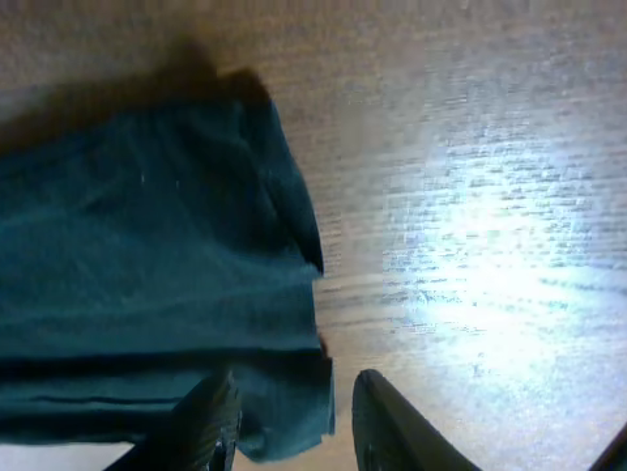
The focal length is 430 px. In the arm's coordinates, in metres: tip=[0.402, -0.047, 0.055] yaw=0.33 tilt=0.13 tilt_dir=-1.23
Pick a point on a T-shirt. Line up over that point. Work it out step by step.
T-shirt: pixel (92, 263)
Going straight down, the gripper lands at: (295, 249)
Gap right in the image: about -0.072 m
Gap up in the image: about -0.008 m
Image right, in the arm's axes = (cos(yaw), sin(yaw)) = (cos(0.33), sin(0.33)) = (0.946, 0.324)
Image up, in the arm's axes = (-sin(yaw), cos(yaw)) = (-0.324, 0.946)
Move = gap right * image right + gap up * image up = -0.072 * (0.946, 0.324) + (-0.008) * (-0.324, 0.946) = (-0.066, -0.031) m
Goal = tip + move = (0.402, -0.047) + (-0.066, -0.031) = (0.336, -0.078) m
Length of the move = sqrt((-0.066)^2 + (-0.031)^2) = 0.073 m
Lined up before moving (within 0.02 m)? 0.073 >= 0.02, so no
